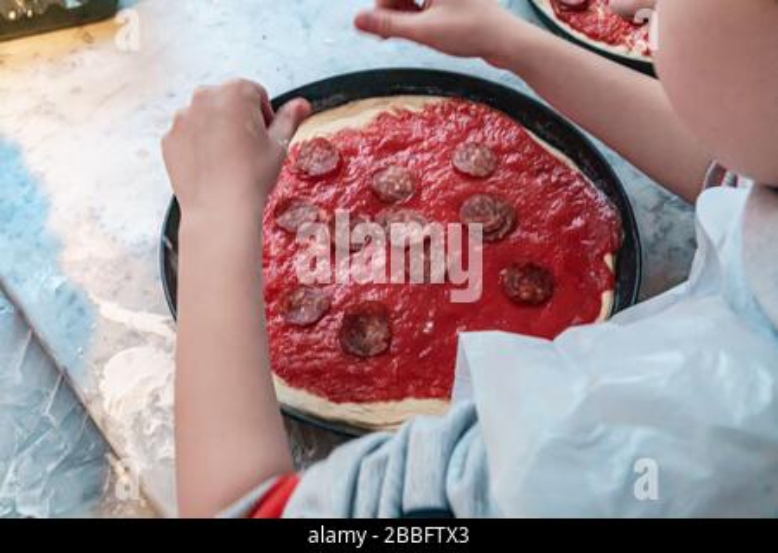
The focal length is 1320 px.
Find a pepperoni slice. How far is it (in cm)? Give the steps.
Pixel: (490, 215)
Opposite edges: (464, 203), (514, 228)
Apparent size = sqrt((514 - 464)**2 + (228 - 203)**2) = 56 px
Actual size ~ 3.6 cm
Depth = focal length * actual size / apparent size = 1320 * 3.6 / 56 = 84.9 cm
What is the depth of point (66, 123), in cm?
92.0
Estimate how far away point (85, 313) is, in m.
0.83
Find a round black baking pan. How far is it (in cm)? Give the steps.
Pixel: (474, 94)
Opposite edges: (173, 201), (602, 159)
Apparent size = sqrt((602 - 173)**2 + (201 - 159)**2) = 431 px
Actual size ~ 29.1 cm
Depth = focal length * actual size / apparent size = 1320 * 29.1 / 431 = 89.1 cm
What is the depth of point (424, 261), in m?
0.83
